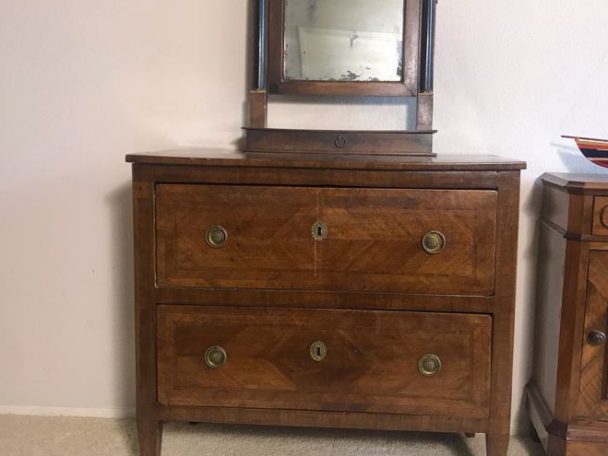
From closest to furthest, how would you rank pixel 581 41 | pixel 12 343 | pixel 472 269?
pixel 472 269, pixel 581 41, pixel 12 343

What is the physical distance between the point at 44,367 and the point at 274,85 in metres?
1.27

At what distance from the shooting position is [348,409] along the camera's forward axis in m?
1.64

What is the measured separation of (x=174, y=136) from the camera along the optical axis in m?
2.08

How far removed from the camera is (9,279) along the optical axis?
221 centimetres

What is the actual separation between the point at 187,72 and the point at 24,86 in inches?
21.8

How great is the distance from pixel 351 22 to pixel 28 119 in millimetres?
1122

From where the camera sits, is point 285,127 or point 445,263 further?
point 285,127

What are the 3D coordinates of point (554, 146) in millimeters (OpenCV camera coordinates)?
(808, -261, 1958)

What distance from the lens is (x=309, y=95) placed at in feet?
6.54

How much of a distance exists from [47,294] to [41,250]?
0.51 feet

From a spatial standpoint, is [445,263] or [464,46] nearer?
[445,263]

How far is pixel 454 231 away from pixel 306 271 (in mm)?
383

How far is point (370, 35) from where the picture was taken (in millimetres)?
1900

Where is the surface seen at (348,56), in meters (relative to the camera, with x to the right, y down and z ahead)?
(0.14, -0.54, 1.92)

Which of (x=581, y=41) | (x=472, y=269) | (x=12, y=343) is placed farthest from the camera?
(x=12, y=343)

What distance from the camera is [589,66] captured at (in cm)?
190

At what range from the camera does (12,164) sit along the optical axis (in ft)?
7.04

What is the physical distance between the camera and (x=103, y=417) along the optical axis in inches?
87.9

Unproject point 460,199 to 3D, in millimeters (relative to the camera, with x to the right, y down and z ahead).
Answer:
(386, -70, 1513)

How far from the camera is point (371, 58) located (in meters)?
1.91

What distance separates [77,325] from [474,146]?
4.87 feet

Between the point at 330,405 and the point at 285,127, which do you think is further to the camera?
the point at 285,127
